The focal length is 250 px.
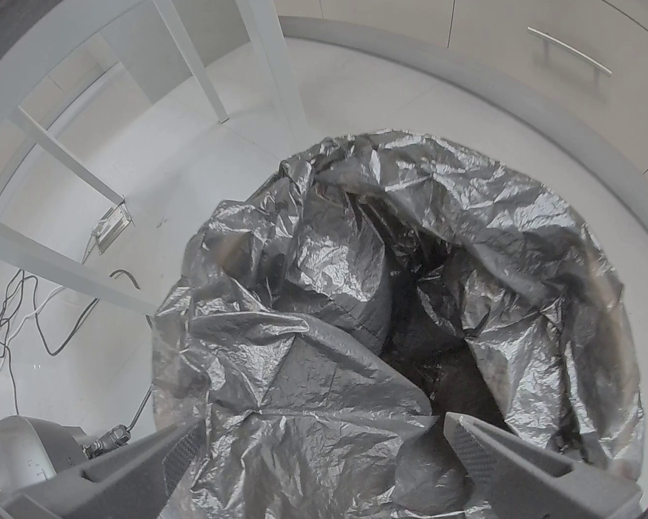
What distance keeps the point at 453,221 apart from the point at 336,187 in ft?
0.180

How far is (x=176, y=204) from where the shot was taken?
0.495 meters

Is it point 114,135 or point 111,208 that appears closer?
point 111,208

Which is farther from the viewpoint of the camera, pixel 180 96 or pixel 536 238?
pixel 180 96

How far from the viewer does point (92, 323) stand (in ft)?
1.325

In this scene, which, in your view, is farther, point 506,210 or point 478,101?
point 478,101

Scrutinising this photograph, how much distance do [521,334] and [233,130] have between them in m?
0.662

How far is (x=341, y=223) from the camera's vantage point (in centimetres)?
12.4

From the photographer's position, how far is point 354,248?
4.95 inches

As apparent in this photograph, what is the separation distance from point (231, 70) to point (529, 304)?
1.002 meters

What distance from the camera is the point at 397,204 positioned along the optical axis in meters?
0.110

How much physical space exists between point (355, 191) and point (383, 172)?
0.59 inches

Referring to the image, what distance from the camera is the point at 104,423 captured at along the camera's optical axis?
0.314 m

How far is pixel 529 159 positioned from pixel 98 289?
753 millimetres

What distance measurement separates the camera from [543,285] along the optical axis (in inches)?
3.72

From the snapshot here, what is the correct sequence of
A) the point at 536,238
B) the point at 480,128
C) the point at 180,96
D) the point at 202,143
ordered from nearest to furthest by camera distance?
the point at 536,238
the point at 480,128
the point at 202,143
the point at 180,96

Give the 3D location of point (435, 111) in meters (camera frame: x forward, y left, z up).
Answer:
(0.493, -0.239, 0.325)

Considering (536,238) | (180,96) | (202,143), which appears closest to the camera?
(536,238)

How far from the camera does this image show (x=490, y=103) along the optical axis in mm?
491

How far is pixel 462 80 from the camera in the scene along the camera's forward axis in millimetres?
502

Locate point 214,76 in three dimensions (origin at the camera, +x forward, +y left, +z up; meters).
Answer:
(0.737, 0.364, 0.636)

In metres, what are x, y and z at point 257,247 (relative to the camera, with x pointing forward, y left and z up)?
(0.111, 0.029, 0.006)

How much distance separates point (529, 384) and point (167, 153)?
30.95 inches
